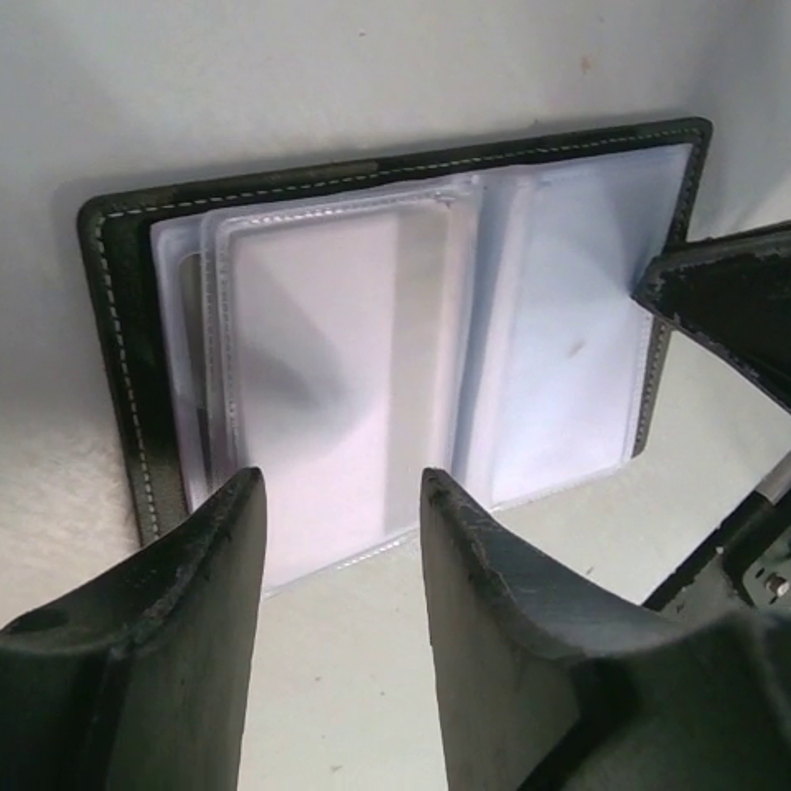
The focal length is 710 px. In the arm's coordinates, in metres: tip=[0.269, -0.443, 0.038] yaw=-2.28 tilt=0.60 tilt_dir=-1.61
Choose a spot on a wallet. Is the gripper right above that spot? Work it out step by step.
Wallet: pixel (371, 317)
Where the gripper would land: (305, 442)
Gap right in the picture ≈ 0.016 m
Gap up in the picture ≈ 0.029 m
Picture right, in the arm's axes = (cos(yaw), sin(yaw)) = (cos(-2.28), sin(-2.28)) = (-0.651, -0.759)
Picture up, in the arm's axes = (-sin(yaw), cos(yaw)) = (0.759, -0.651)
Move = gap right * picture right + gap up * picture up = 0.016 * (-0.651, -0.759) + 0.029 * (0.759, -0.651) = (0.012, -0.031) m
New position = tip + move = (0.269, -0.443) + (0.012, -0.031) = (0.281, -0.474) m
Length of the move = sqrt(0.012^2 + (-0.031)^2) = 0.033 m
Lined up (within 0.02 m)? 0.033 >= 0.02, so no
